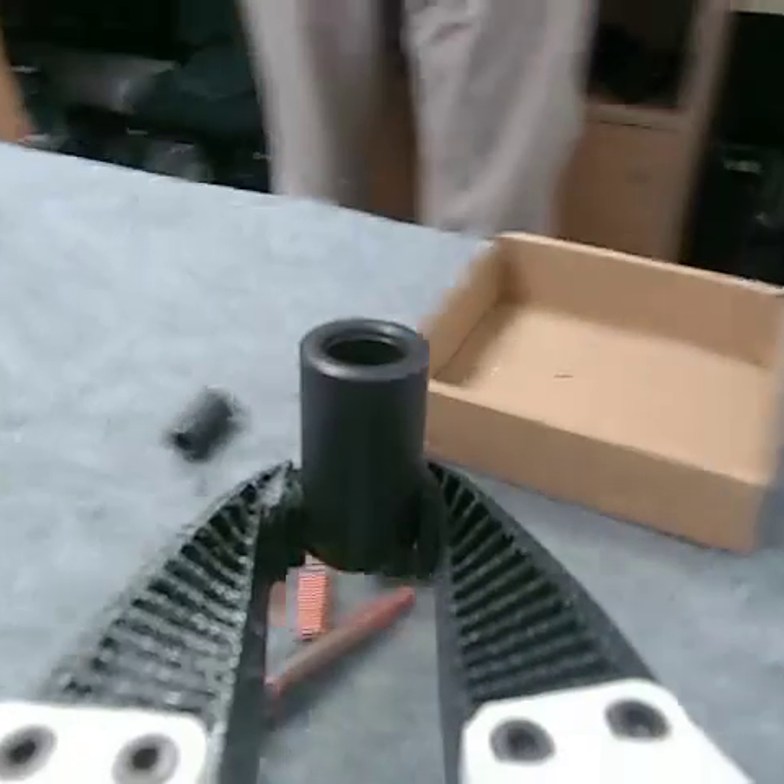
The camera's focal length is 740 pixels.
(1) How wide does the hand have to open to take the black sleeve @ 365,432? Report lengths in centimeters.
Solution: 1.9 centimeters
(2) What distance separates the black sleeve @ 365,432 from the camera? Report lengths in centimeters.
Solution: 11.0 centimeters
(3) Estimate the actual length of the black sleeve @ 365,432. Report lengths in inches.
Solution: 1.7 inches
